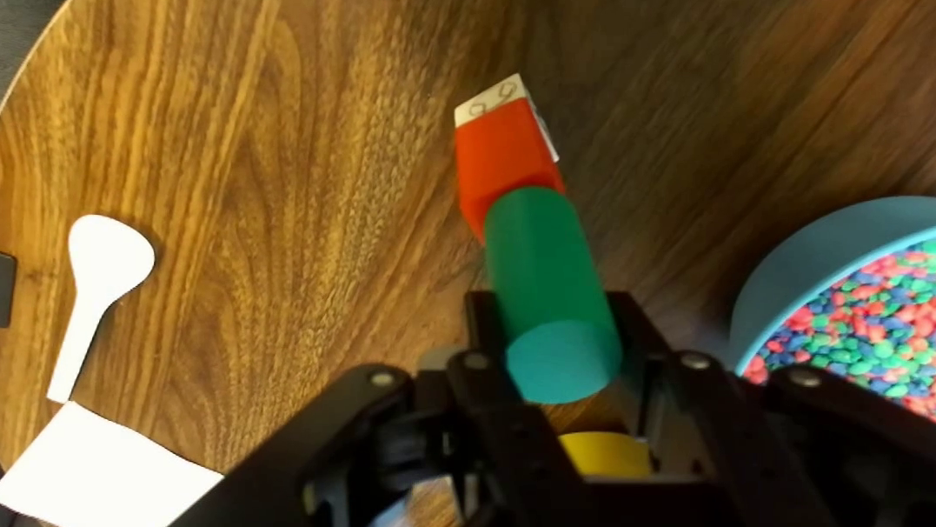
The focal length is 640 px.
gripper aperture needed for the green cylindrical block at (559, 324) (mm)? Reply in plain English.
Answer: The real width of the green cylindrical block at (559, 324) is roughly 25 millimetres.
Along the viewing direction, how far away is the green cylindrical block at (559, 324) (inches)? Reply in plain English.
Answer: The green cylindrical block at (559, 324) lies at roughly 5.5 inches from the camera.
